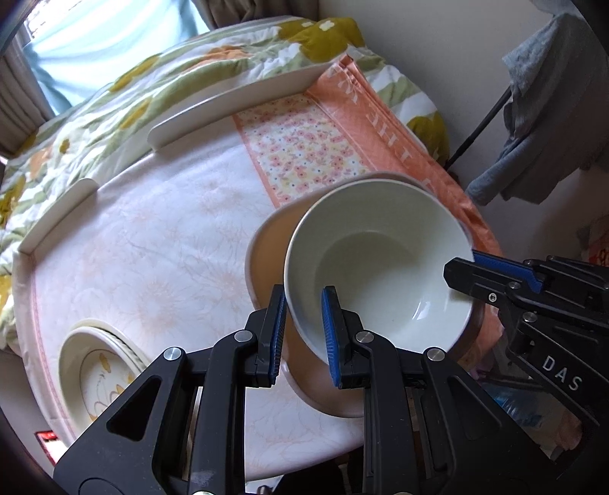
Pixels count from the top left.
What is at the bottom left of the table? A stack of dishes
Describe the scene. A robot gripper with black and blue fingers is over a table covered by a pale floral cloth, with a large white bowl in front of it. More dishes sit at the lower left. Behind the table is a bed with green, yellow and white bedding, near a curtained window.
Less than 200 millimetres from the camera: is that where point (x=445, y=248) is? Yep.
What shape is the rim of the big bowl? Round
